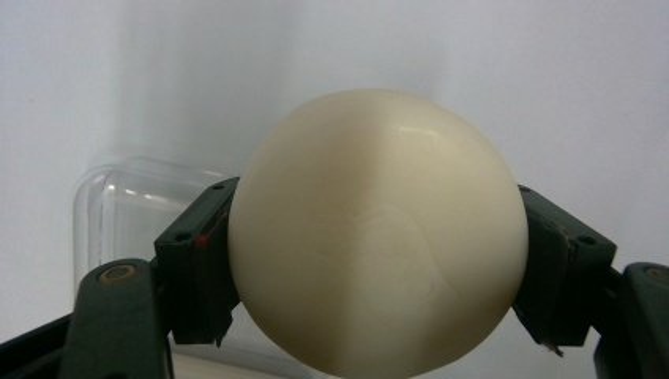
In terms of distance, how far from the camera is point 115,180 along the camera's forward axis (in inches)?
6.62

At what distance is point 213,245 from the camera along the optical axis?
7.5 centimetres

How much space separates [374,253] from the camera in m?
0.071

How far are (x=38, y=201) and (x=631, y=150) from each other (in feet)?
0.931

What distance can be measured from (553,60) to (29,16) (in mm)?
226

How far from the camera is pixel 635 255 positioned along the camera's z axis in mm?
163

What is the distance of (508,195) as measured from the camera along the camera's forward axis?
0.073 metres

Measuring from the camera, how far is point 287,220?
0.234ft

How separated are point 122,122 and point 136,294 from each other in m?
0.128

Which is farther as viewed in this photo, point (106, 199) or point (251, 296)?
point (106, 199)

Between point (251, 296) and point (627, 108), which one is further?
point (627, 108)

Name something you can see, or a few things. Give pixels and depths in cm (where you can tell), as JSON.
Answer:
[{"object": "clear plastic container", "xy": [144, 207]}, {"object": "smooth cream-white ball", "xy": [379, 237], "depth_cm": 7.0}]

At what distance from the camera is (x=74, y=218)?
175 mm

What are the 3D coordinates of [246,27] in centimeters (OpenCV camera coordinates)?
(-3.8, -6.9, 14.6)

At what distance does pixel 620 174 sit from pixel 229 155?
0.179 m

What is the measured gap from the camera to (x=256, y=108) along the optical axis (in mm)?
155

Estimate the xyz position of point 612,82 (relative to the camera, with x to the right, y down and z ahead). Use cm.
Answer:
(11.7, -4.5, 14.2)
